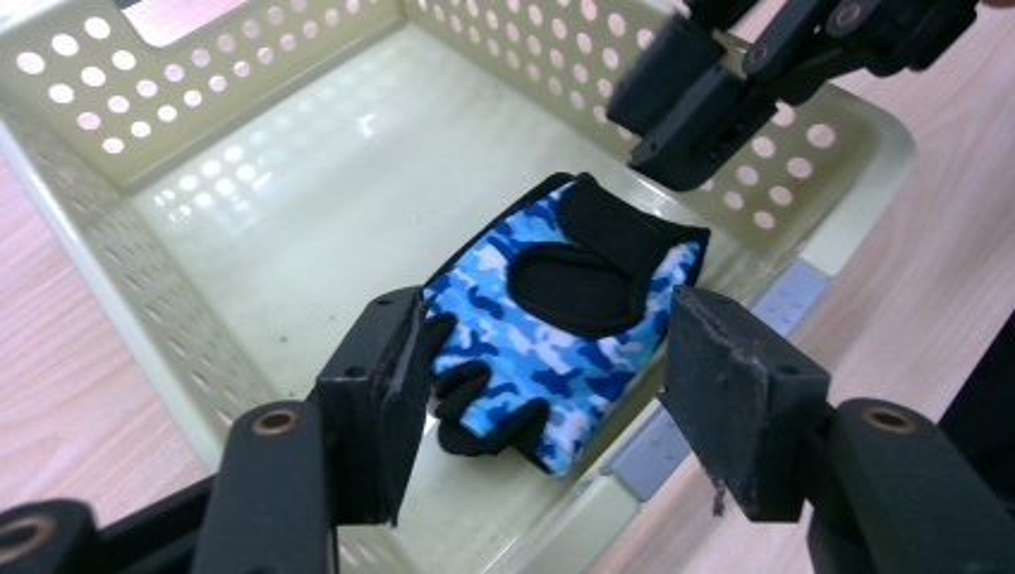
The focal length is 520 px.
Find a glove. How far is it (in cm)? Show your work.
Location: (546, 316)
Edges: (444, 449), (624, 201)
Apparent size = √((624 − 444)² + (449 − 201)²) = 306 px
Real size ≈ 12.1 cm
Depth = focal length × real size ÷ apparent size = 520 × 12.1 ÷ 306 = 20.6 cm
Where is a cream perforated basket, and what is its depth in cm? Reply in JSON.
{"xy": [262, 163], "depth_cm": 27.6}
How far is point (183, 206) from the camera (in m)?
0.264
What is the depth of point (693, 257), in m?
0.203
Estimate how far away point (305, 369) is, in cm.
21.9
